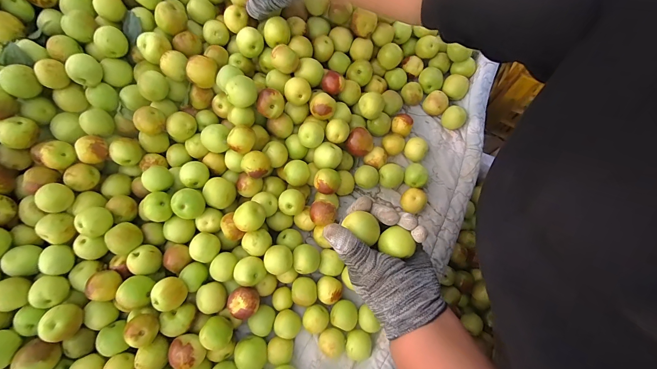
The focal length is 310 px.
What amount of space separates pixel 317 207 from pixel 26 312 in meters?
0.35

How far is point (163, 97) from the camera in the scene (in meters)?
0.41

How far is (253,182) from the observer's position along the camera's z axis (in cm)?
40.9

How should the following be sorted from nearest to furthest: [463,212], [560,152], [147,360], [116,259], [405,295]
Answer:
1. [560,152]
2. [405,295]
3. [147,360]
4. [116,259]
5. [463,212]

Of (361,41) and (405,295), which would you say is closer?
(405,295)

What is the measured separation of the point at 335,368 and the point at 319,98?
35.3cm

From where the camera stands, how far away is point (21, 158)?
15.08 inches

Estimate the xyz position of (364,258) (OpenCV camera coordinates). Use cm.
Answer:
(3.5, 7.0, 29.3)

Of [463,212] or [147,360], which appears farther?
[463,212]

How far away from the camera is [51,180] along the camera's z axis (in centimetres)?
36.8

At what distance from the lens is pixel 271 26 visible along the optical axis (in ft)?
1.35

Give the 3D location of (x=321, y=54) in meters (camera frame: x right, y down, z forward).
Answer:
(-0.010, -0.194, 0.456)

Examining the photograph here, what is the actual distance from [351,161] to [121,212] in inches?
12.17

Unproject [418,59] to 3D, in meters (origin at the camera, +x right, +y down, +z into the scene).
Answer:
(0.144, -0.198, 0.487)

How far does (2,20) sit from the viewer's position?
1.180 feet

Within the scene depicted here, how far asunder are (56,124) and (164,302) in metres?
0.27

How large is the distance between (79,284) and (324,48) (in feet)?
1.45

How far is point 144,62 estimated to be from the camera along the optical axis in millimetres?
410

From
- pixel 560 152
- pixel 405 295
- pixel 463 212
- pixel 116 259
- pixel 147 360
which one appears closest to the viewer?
pixel 560 152

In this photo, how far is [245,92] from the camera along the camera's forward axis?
0.38 m

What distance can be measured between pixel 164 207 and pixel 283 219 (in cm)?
14.8

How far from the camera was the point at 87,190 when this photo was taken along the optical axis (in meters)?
0.38
